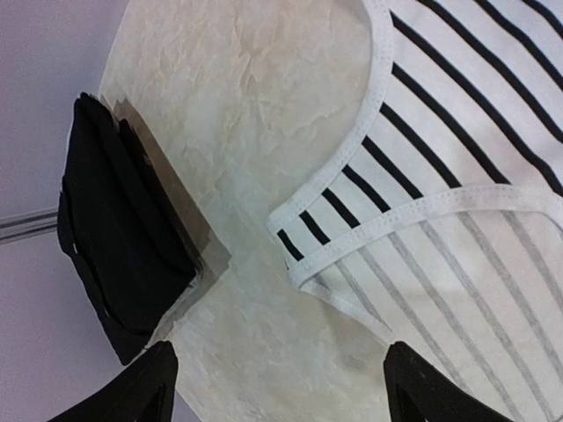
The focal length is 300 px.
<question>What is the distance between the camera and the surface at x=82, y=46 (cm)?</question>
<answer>27.2 centimetres</answer>
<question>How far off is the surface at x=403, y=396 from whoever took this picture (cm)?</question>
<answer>7.7 centimetres</answer>
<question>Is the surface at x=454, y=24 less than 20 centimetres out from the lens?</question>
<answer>yes</answer>
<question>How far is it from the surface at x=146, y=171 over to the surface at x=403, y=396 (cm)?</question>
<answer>23.8 centimetres</answer>
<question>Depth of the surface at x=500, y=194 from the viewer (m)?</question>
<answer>0.110 metres</answer>
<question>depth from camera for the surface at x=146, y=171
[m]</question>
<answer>0.236 metres</answer>
